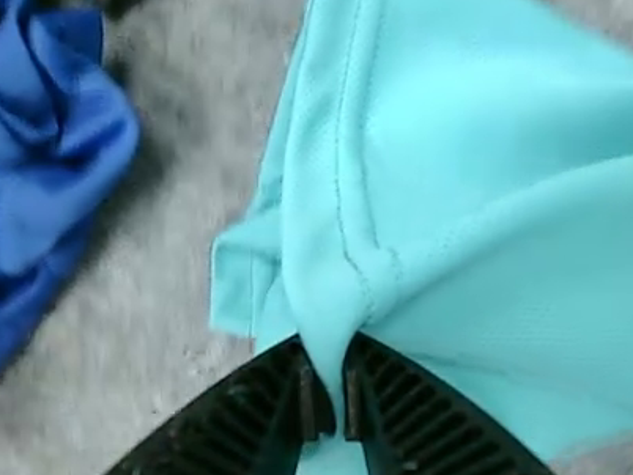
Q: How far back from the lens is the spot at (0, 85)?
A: 16.7 cm.
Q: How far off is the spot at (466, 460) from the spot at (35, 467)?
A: 17.8 cm.
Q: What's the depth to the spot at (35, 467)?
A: 23.1 cm.
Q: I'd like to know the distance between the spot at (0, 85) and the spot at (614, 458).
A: 20.2 cm.
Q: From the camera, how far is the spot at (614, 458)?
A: 22.1 cm.
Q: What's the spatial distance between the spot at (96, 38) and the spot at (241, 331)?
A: 8.8 cm.
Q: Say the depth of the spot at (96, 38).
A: 18.0 cm.
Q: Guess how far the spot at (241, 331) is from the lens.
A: 21.1 cm.
